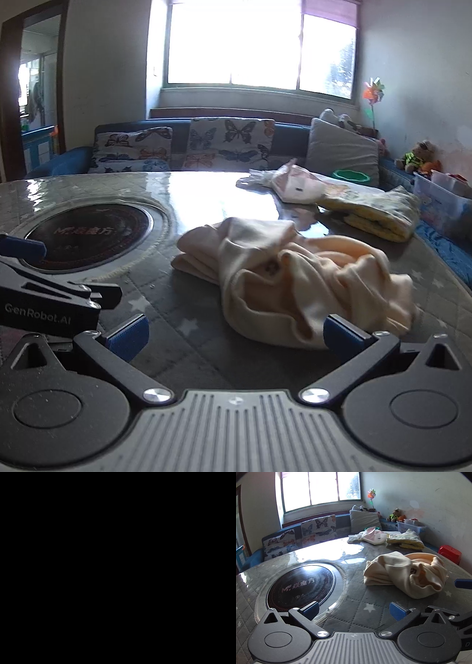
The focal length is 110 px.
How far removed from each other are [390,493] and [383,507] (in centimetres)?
37.5

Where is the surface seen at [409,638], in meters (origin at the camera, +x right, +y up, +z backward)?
(0.032, -0.037, -0.051)

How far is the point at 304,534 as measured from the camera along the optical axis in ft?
5.150

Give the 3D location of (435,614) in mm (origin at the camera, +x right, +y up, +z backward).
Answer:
(70, -35, -72)

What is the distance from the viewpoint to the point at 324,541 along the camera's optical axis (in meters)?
1.654

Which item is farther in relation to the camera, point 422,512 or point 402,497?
point 402,497

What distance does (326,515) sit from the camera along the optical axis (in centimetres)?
193.8

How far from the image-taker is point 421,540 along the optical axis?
1.368 m

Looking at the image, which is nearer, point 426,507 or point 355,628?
point 355,628

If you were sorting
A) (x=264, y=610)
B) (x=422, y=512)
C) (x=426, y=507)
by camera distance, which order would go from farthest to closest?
(x=422, y=512), (x=426, y=507), (x=264, y=610)

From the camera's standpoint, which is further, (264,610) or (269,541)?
(269,541)

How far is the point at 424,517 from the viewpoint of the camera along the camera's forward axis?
1.249m

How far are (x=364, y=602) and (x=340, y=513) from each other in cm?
227.9

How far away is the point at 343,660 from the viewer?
39mm

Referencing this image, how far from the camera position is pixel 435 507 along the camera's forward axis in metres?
1.002

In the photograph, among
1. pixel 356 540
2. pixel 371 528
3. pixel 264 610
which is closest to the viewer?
pixel 264 610

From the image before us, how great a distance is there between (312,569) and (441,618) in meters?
0.376

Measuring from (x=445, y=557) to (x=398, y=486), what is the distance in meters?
1.468

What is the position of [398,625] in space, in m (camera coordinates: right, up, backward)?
(0.031, -0.036, -0.070)

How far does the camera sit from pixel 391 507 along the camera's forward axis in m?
1.791

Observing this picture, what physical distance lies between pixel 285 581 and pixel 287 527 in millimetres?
1818

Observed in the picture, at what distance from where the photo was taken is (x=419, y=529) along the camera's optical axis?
123.0 cm

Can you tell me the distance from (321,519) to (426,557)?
175.1cm
